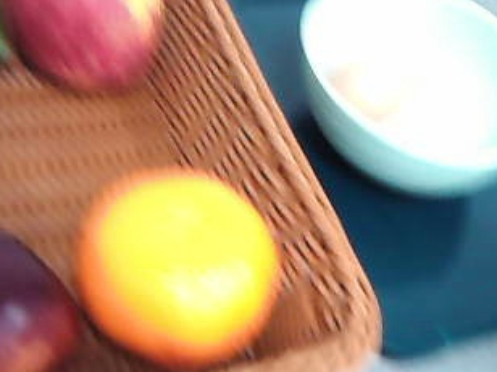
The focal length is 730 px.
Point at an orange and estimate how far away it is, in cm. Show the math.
Location: (176, 252)
Edge pixels: (86, 220), (270, 312)
Size in the image = √((270 - 86)² + (312 - 220)²) = 206 px
Physical size ≈ 7.7 cm
Depth = focal length · physical size / size in the image = 730 · 7.7 / 206 = 27.3 cm
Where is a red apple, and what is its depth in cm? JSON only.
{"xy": [83, 2], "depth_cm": 32.5}
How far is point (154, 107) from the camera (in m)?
0.39
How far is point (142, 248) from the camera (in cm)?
26.2
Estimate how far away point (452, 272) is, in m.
0.39
